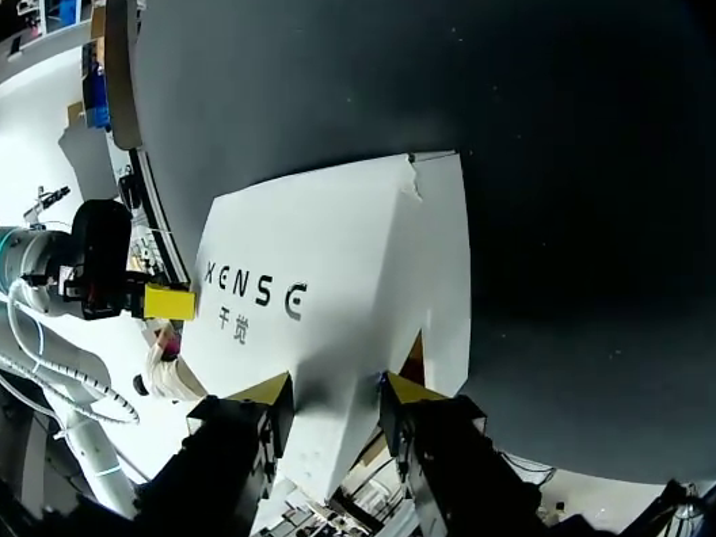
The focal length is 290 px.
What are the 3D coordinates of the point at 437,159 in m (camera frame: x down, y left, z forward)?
(-0.045, -0.033, 0.108)

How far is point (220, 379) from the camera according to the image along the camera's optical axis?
0.516 ft

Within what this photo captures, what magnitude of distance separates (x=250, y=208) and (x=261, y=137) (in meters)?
0.087

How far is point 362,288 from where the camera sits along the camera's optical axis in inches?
3.76

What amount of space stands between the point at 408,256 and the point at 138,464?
14.419 ft

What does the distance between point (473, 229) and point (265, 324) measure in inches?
4.31

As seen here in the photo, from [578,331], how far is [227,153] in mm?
321

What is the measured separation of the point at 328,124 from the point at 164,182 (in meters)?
0.511

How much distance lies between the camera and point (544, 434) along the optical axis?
0.137 metres

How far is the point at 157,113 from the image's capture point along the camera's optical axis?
380 mm

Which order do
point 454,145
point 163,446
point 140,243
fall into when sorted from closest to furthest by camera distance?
point 454,145 → point 140,243 → point 163,446

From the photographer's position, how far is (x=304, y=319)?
0.362ft

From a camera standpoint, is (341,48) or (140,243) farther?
(140,243)

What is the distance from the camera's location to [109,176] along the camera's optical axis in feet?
5.932

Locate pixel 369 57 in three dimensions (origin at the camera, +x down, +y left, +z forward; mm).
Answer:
(-111, -8, 120)

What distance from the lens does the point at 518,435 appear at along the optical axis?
15.2 centimetres

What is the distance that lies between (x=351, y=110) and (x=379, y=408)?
151mm

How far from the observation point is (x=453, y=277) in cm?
12.3

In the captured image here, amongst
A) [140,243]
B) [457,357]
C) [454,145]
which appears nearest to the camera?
[454,145]

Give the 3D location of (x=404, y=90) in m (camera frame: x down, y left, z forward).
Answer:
(-0.087, -0.024, 0.119)

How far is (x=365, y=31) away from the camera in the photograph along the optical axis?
0.370 feet

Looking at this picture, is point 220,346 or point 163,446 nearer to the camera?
point 220,346

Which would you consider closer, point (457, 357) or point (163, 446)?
point (457, 357)
